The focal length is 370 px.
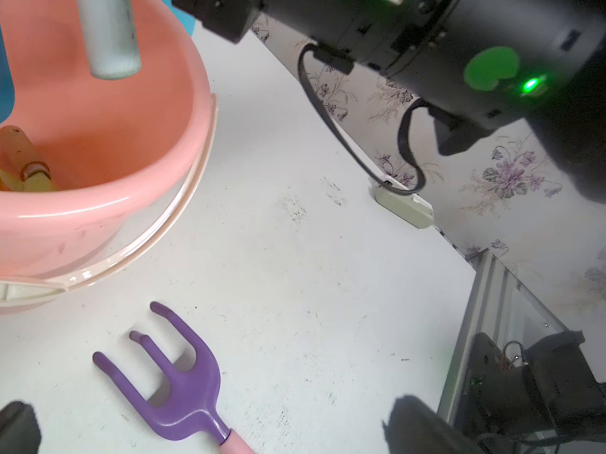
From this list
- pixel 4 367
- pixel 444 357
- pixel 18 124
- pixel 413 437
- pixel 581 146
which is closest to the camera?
pixel 413 437

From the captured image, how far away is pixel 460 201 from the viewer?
2.573ft

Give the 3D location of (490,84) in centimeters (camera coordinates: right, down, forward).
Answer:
(5.9, -4.5, 13.8)

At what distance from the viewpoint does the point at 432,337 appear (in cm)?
54.9

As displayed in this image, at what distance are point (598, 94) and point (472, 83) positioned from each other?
0.125 feet

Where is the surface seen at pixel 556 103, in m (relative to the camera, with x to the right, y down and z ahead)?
(0.082, -0.040, 0.146)

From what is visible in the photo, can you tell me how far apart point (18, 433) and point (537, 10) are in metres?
0.178

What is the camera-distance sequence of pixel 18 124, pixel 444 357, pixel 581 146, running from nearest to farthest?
pixel 581 146, pixel 18 124, pixel 444 357

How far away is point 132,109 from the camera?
257 millimetres

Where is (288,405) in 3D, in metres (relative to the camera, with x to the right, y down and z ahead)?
(-0.018, 0.154, 0.357)

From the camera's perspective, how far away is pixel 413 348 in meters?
0.512

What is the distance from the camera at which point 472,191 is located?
76.9cm

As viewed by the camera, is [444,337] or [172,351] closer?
[172,351]

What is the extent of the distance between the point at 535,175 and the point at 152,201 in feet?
2.356

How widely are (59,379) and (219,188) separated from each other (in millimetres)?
259

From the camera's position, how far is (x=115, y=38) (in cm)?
14.5

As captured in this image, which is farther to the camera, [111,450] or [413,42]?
[111,450]

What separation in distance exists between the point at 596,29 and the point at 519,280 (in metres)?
0.741

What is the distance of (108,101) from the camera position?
0.866ft

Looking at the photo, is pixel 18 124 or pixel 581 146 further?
pixel 18 124

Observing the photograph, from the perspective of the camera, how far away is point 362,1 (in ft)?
0.401

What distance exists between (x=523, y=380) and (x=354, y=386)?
0.653 ft

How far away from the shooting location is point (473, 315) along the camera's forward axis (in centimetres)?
63.4
